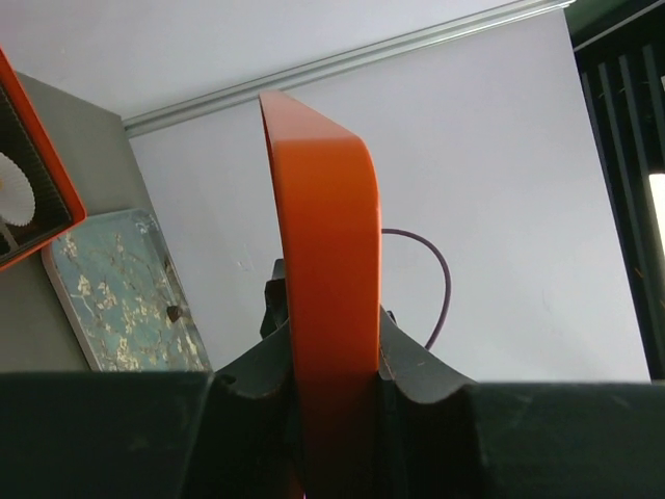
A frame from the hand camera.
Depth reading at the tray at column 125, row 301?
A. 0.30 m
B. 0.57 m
B
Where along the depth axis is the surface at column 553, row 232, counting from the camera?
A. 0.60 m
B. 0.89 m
B
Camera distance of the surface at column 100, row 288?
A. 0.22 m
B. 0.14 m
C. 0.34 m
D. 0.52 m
D
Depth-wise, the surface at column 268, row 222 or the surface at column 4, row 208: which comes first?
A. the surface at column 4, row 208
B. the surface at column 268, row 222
A
